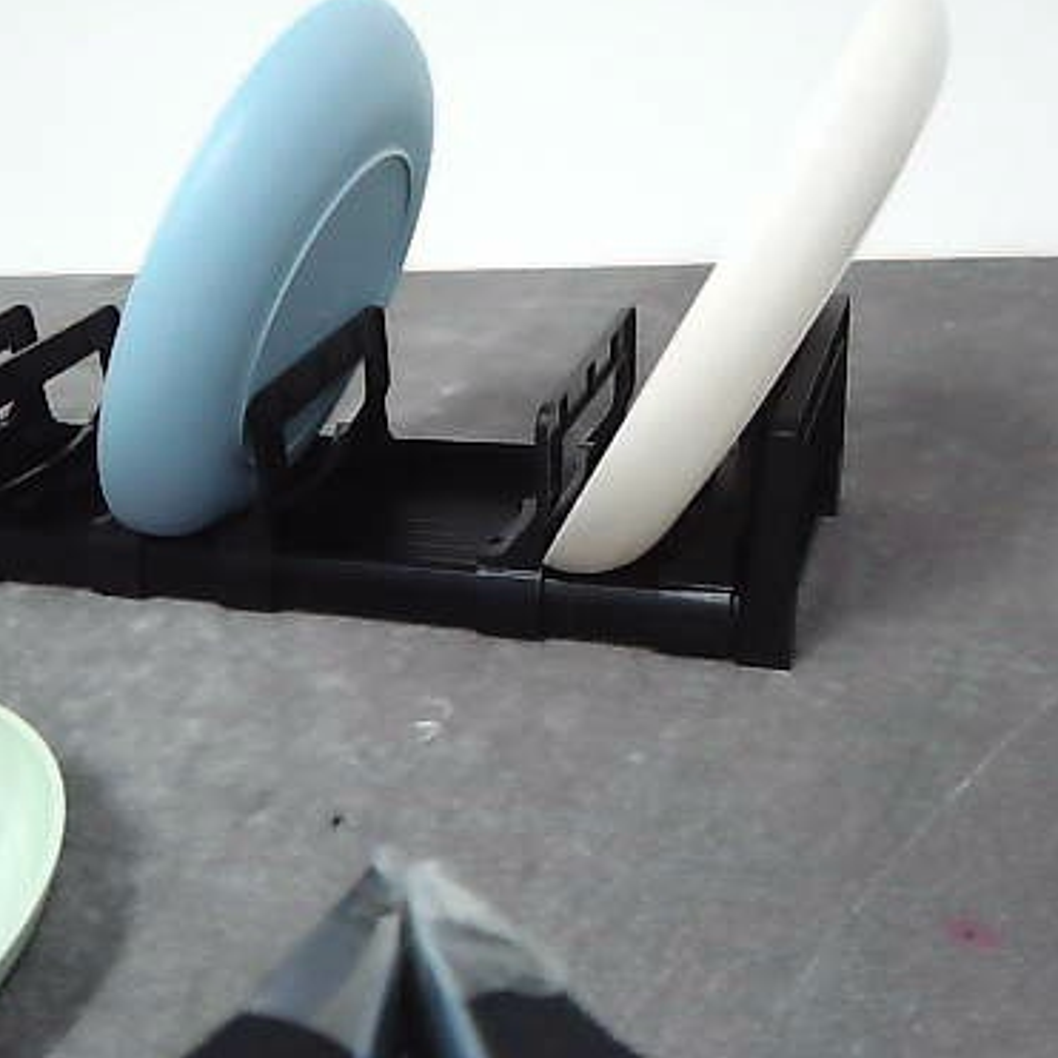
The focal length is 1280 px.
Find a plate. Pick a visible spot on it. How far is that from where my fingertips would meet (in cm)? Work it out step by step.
Where the fingertips would meet: pixel (406, 894), depth ≈ 13.4 cm
Plate: pixel (286, 229), depth ≈ 36.5 cm
Forward = object depth - fingertip depth = 36.5 - 13.4 = 23.1 cm
Right of the fingertips ≈ -3.4 cm
Down from the fingertips ≈ -14.4 cm
Total distance = sqrt(forward^2 + right^2 + down^2) = sqrt(23.1^2 + (-3.4)^2 + (-14.4)^2) = 27.4 cm
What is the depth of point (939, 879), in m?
0.306
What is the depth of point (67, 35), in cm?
80.9
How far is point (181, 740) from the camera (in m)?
0.396
